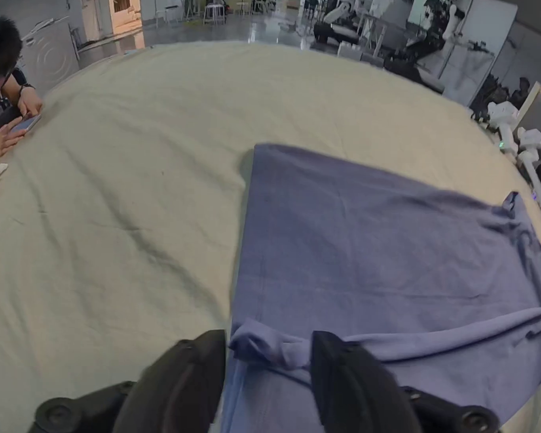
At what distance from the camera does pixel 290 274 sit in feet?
0.569

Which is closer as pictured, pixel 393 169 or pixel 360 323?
pixel 360 323

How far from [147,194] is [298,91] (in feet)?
1.053

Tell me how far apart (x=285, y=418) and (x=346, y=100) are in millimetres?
474

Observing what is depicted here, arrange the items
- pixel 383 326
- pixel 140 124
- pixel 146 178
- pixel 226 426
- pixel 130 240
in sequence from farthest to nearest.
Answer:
pixel 140 124 > pixel 146 178 > pixel 130 240 > pixel 383 326 > pixel 226 426

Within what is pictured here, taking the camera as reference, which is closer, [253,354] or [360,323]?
[253,354]

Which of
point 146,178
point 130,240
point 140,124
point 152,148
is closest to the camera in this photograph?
point 130,240

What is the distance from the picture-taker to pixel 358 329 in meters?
0.152

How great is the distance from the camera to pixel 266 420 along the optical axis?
10.8cm

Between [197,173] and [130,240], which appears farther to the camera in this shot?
[197,173]

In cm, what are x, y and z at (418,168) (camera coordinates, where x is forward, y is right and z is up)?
(28.9, 22.4, 7.8)

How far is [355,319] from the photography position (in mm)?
156

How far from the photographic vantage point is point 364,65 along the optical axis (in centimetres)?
62.5

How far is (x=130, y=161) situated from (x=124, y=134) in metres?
0.071

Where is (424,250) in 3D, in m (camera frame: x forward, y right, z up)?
(0.203, 0.165, -0.033)

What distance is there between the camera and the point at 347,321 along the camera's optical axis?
15.5 cm

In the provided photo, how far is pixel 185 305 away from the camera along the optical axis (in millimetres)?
150

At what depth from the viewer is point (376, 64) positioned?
8.151 feet

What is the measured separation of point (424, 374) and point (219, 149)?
0.310 m

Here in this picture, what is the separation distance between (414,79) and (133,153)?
2.587 metres

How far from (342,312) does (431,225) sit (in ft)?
0.547

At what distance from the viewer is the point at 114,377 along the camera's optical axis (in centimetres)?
10.8

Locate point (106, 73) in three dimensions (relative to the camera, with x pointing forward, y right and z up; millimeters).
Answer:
(448, -464, 425)
